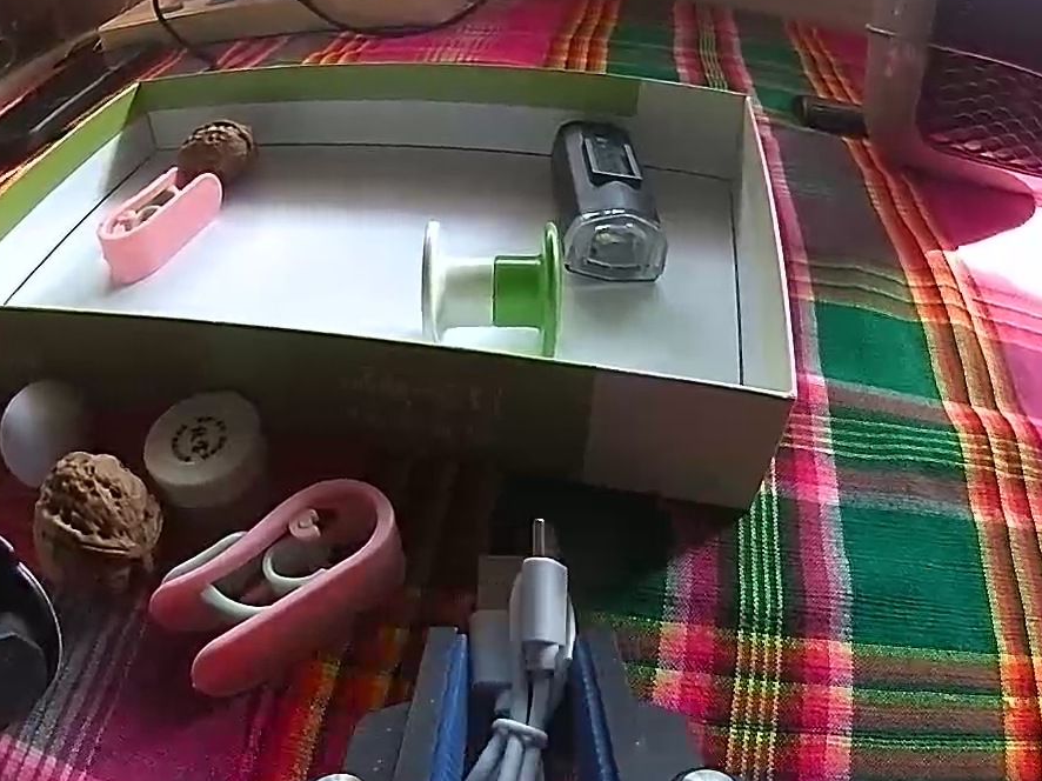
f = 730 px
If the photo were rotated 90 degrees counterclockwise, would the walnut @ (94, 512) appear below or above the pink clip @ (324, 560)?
below
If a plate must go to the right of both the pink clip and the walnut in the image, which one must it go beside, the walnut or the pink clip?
the pink clip
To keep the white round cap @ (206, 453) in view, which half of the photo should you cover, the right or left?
right
